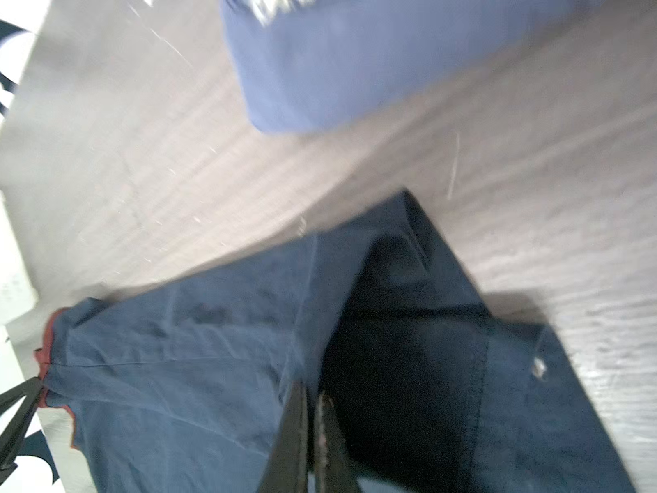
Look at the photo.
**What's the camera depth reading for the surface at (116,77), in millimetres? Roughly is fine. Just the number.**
254

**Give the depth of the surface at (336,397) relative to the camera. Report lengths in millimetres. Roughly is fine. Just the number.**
173

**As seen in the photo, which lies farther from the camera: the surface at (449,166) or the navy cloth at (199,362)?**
navy cloth at (199,362)

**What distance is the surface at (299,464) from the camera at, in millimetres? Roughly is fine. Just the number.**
65

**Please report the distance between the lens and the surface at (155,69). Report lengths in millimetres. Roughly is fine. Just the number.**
225

